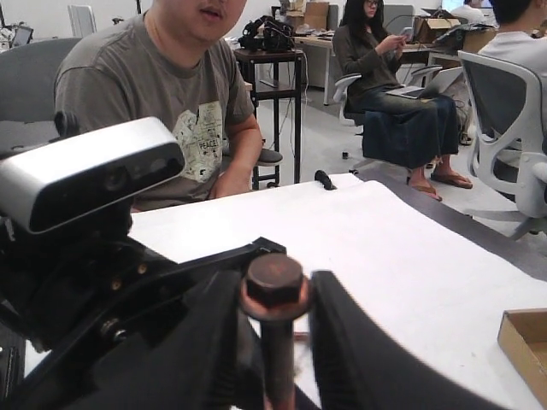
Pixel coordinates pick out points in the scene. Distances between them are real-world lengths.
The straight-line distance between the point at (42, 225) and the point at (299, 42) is 4.202m.
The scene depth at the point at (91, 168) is 0.160m.
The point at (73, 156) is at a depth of 0.160m.
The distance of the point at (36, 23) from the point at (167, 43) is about 3.269m.
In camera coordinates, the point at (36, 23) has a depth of 3.321m.
